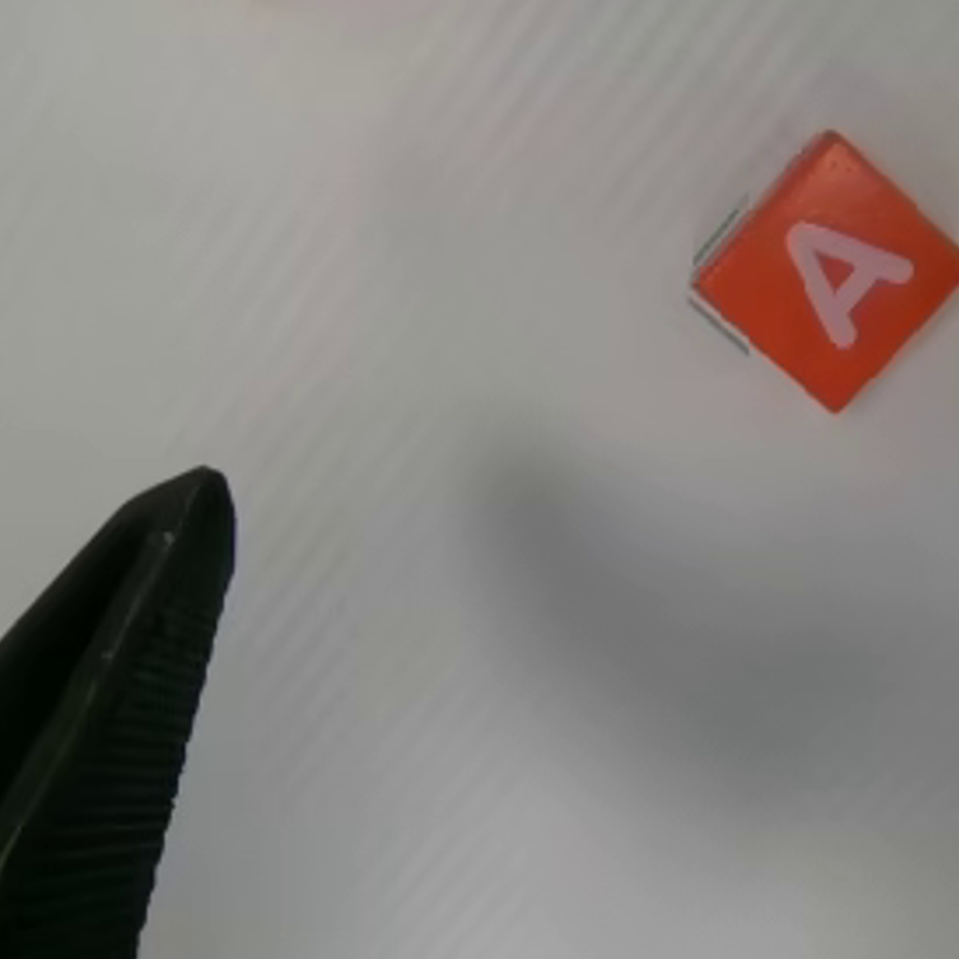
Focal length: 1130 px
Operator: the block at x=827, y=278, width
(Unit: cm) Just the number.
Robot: 3.0
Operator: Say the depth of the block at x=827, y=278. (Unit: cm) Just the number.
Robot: 16.4
